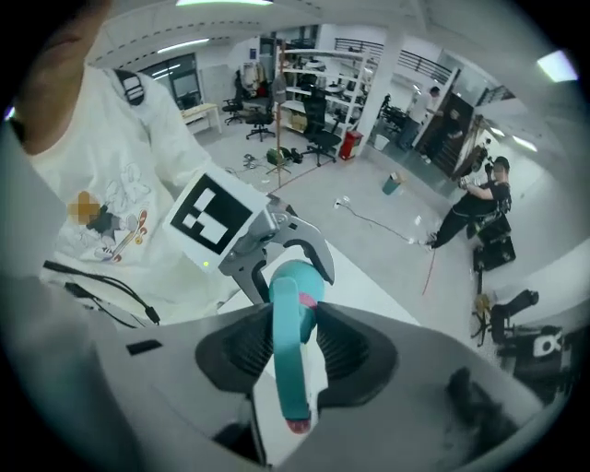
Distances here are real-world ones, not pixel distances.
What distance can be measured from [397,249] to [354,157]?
215.9 cm

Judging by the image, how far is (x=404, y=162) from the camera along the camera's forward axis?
94.41 inches

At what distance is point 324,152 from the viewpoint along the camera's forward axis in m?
2.425

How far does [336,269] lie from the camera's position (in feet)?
2.063

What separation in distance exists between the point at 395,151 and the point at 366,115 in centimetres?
117.6

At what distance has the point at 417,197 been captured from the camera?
87.61 inches

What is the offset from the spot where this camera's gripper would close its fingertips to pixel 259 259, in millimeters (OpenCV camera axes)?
(-38, -27, 50)

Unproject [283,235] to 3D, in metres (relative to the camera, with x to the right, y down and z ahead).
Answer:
(-0.017, -0.002, 0.153)

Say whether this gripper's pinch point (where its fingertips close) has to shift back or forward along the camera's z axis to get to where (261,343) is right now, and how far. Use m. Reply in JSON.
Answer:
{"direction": "back", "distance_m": 0.023}

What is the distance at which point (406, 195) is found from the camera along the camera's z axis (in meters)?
2.205

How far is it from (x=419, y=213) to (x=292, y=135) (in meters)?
3.085

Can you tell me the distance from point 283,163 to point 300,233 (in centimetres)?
243.3

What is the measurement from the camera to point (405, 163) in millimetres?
2384

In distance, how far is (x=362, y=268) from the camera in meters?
1.483

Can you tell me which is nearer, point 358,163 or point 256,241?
point 256,241

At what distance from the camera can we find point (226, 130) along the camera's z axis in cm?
285.1

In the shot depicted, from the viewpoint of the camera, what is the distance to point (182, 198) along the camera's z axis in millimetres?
81

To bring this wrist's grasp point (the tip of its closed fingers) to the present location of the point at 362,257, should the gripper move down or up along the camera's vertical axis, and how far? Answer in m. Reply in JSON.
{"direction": "down", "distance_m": 0.187}

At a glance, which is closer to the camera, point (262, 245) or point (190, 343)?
point (190, 343)

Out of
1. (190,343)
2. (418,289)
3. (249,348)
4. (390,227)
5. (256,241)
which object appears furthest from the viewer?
(390,227)

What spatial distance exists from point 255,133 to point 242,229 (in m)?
3.541

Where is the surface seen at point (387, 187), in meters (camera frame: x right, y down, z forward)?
(1.528, -0.856, 2.073)

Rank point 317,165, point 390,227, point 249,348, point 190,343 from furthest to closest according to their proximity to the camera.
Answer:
point 317,165 > point 390,227 > point 249,348 > point 190,343

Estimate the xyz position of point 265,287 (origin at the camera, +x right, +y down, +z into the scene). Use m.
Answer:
(-0.044, 0.066, 0.175)

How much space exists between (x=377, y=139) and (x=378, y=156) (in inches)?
14.69

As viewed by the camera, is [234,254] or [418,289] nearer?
[234,254]

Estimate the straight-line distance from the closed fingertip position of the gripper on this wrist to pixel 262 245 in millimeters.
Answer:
72
